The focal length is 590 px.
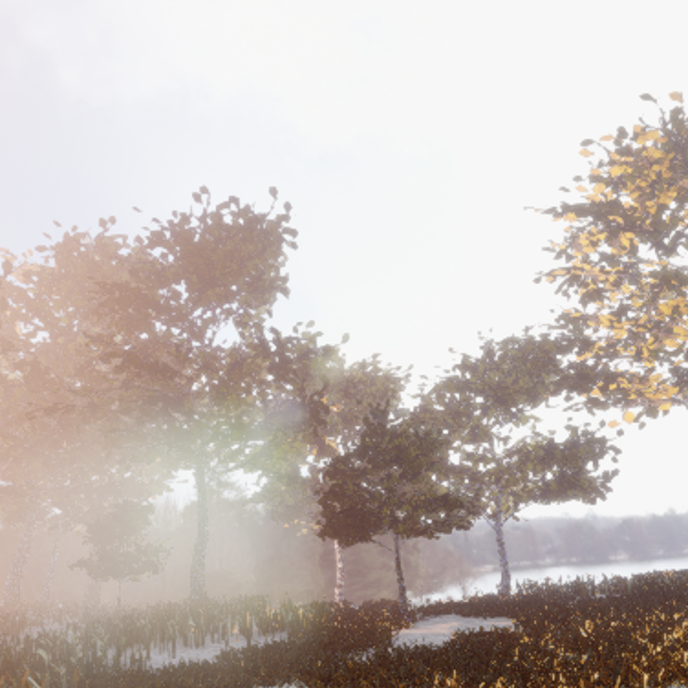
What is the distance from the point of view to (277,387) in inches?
1401

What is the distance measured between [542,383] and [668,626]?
2875cm

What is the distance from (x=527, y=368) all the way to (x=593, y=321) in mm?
5242

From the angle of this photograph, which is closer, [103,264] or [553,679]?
[553,679]

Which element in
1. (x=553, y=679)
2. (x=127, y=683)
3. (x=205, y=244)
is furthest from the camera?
(x=205, y=244)

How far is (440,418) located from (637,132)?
24436 millimetres

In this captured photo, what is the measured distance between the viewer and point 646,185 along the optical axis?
43226 millimetres

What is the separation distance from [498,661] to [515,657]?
456 millimetres

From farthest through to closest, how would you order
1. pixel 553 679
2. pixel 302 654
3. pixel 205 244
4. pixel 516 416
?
pixel 516 416
pixel 205 244
pixel 302 654
pixel 553 679

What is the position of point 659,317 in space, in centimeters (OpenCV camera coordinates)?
(1992, -146, 3884)

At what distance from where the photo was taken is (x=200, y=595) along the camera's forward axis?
35.3 m

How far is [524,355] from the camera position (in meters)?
43.4

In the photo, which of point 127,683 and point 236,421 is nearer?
point 127,683

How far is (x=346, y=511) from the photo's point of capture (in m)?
22.9

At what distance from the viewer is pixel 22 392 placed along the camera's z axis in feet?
148

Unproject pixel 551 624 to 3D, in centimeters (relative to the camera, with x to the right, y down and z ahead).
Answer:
(659, 907, 1854)

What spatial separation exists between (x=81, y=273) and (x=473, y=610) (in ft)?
142

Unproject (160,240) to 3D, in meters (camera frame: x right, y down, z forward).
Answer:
(-11.99, -6.51, 37.74)

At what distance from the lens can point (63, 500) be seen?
50052 mm

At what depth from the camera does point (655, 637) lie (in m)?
13.9

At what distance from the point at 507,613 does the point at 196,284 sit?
86.3ft

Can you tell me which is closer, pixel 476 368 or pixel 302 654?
pixel 302 654

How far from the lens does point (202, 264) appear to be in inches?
1494
